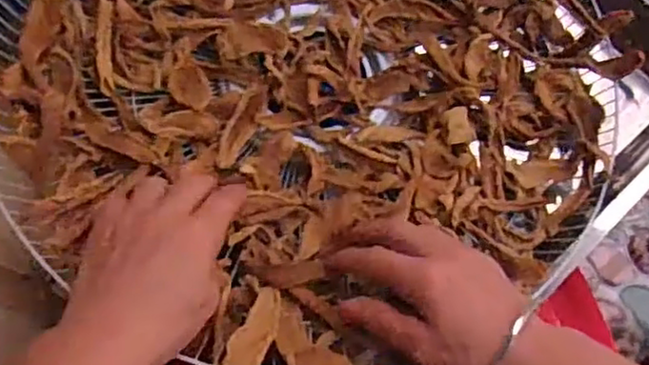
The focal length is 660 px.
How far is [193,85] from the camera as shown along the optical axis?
0.466m

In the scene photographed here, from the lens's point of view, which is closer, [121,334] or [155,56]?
[121,334]

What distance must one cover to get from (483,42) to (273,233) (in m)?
0.207

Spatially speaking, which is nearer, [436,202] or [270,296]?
[270,296]

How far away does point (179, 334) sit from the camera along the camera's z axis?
340 millimetres

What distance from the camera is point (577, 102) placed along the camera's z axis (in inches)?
18.29

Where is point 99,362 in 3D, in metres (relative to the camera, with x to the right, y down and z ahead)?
(-0.101, 0.080, 0.317)

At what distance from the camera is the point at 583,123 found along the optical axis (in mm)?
460

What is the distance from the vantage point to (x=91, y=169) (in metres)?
0.435

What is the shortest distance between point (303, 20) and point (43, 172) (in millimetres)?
211

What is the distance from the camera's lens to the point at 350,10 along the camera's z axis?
505 mm

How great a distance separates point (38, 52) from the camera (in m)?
0.450

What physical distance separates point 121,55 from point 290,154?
13.5cm

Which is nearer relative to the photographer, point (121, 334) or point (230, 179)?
point (121, 334)

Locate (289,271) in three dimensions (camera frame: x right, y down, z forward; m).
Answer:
(-0.021, 0.054, 0.418)

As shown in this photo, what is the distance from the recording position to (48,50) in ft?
1.481

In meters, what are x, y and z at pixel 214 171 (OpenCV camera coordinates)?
(-0.071, -0.009, 0.442)

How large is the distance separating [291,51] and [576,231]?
0.784ft

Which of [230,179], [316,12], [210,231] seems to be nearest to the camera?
[210,231]

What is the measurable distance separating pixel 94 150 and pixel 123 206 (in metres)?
0.070

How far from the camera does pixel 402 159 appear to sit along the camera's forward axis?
0.469 m

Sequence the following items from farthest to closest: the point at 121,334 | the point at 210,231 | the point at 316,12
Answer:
1. the point at 316,12
2. the point at 210,231
3. the point at 121,334

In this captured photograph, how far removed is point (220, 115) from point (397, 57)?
5.70 inches
